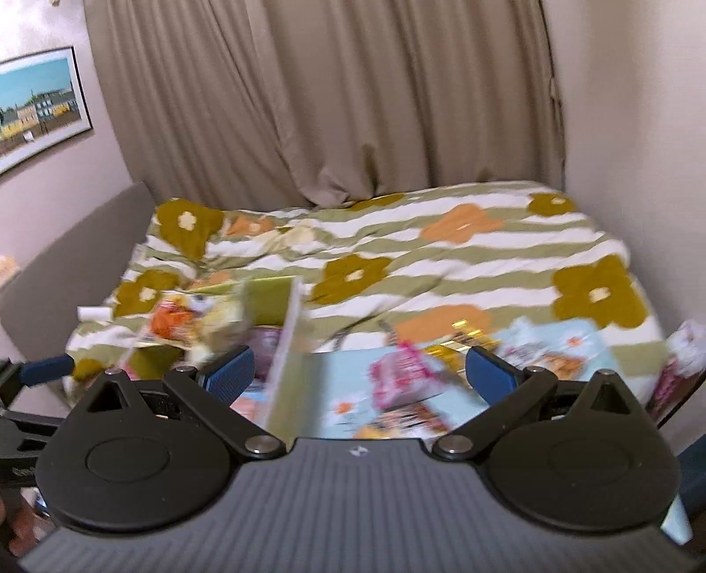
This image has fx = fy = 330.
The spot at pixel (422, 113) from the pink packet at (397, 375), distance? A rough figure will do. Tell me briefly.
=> Straight line: 1253 mm.
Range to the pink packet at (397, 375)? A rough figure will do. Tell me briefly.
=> Roughly 383 mm from the viewpoint.
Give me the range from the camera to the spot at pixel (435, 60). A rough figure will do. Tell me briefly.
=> Close to 1136 mm.
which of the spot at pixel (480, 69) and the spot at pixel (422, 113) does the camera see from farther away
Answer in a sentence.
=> The spot at pixel (422, 113) is further.
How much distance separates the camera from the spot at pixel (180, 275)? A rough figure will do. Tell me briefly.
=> Roughly 1135 mm.
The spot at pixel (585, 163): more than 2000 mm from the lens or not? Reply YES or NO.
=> NO
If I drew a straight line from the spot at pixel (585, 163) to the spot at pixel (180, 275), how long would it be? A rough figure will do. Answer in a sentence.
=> The distance is about 1660 mm.
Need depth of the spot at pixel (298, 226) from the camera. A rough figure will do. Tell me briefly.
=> Roughly 1242 mm.
